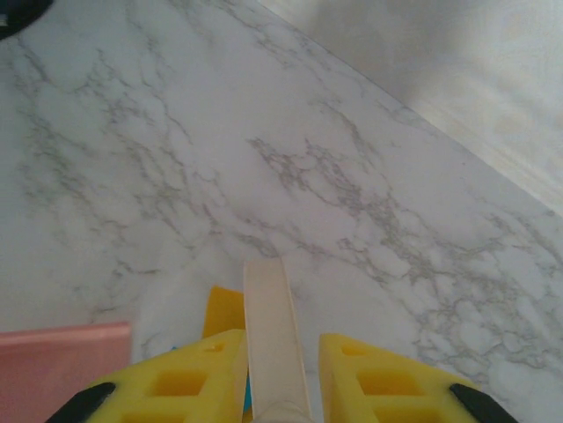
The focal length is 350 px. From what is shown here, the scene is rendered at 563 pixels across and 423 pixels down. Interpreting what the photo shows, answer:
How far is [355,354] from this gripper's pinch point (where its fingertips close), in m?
0.023

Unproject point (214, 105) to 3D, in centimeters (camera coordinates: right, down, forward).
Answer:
(-6.0, -9.8, 31.1)

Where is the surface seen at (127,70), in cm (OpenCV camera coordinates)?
(-13.4, -12.5, 30.1)

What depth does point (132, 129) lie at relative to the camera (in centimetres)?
27.7

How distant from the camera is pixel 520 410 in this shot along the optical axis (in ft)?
0.881

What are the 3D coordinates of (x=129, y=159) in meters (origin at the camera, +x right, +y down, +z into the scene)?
(-0.116, -0.042, 0.265)

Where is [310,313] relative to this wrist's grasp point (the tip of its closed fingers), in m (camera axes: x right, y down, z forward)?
(0.021, 0.036, 0.161)

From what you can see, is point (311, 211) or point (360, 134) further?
point (360, 134)

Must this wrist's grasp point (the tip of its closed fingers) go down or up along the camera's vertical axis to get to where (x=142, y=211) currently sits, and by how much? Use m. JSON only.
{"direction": "up", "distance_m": 0.038}

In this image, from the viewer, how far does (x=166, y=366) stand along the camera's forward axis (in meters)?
0.070

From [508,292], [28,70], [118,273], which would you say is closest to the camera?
[118,273]

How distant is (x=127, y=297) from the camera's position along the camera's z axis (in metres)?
0.223

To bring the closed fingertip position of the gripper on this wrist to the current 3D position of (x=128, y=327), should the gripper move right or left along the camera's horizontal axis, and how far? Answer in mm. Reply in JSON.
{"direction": "left", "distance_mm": 96}

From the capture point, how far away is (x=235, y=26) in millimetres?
365

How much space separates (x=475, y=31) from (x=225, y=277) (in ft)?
0.983

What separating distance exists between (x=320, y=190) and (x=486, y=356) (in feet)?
0.633

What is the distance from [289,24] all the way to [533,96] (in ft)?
0.851

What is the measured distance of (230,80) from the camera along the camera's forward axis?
33.0 cm

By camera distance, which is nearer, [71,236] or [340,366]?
[340,366]

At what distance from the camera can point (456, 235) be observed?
328 millimetres

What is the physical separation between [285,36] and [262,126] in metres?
0.135

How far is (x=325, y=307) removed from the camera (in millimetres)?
259

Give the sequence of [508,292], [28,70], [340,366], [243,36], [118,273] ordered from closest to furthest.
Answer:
[340,366]
[118,273]
[28,70]
[508,292]
[243,36]

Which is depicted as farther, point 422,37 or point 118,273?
point 422,37

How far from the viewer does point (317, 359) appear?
0.241 meters

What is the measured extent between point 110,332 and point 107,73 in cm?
21.4

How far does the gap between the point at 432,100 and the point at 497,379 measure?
0.892 ft
